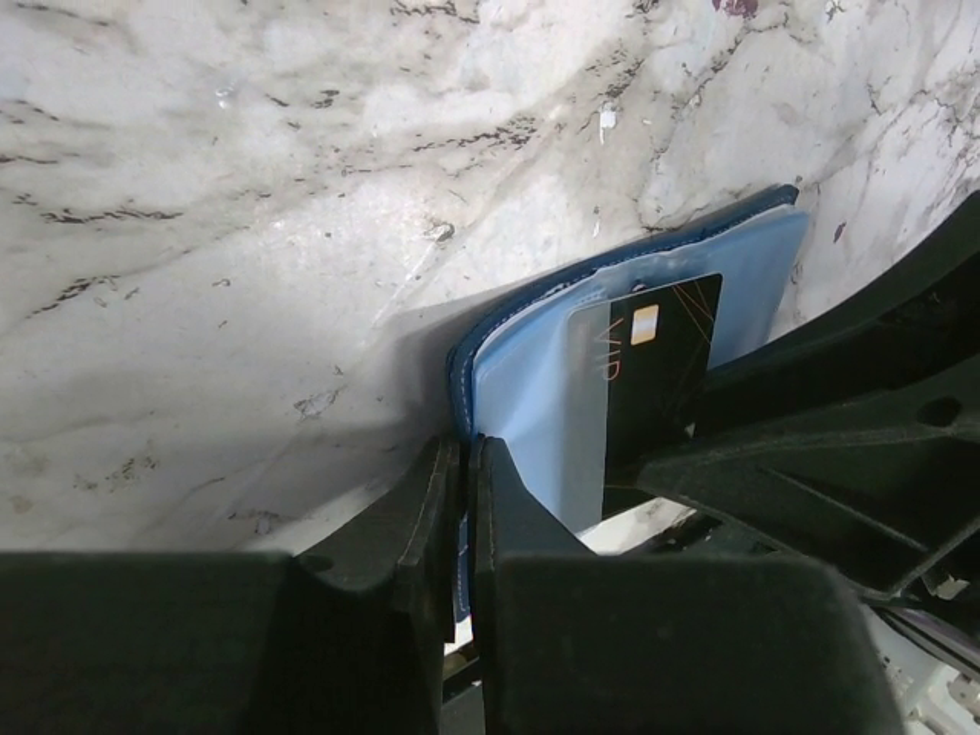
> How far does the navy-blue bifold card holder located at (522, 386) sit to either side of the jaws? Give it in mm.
right by 14 mm
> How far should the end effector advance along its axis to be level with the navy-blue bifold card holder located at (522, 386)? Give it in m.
0.016 m
